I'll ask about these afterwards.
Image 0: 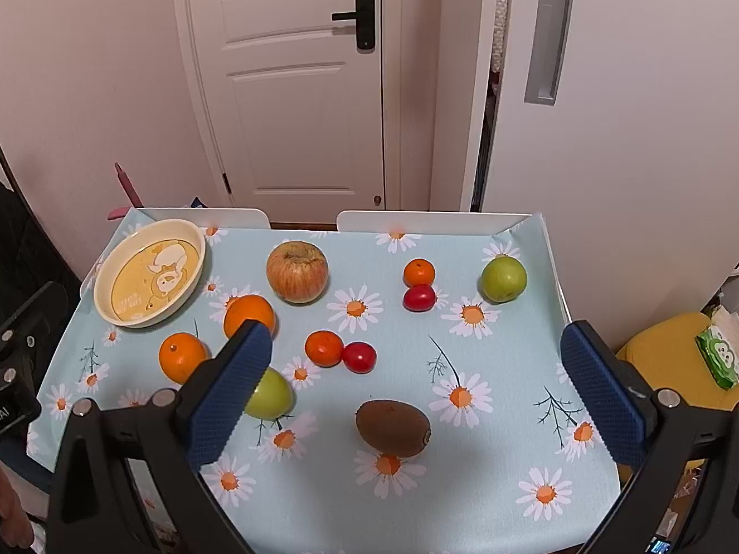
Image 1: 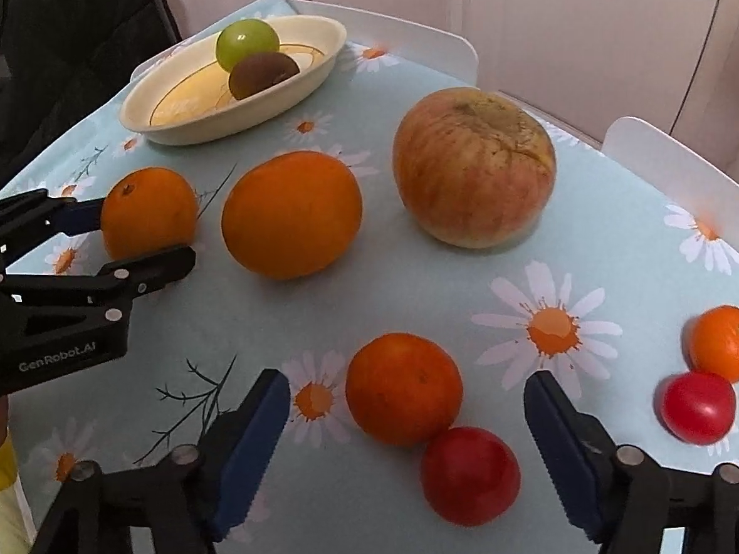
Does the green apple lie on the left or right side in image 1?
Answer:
left
